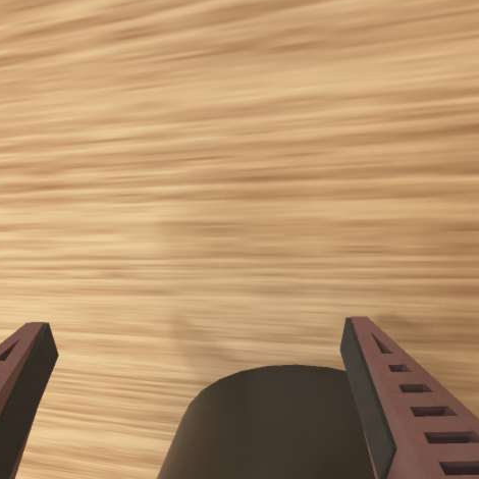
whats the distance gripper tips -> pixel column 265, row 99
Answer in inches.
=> approximately 2.1 inches
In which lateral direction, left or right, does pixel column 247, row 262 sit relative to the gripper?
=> right
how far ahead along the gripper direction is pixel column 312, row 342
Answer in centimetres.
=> approximately 1.8 centimetres
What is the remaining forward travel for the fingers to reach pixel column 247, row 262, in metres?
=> approximately 0.025 metres
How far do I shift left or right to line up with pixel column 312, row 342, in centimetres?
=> 3.1 centimetres to the right
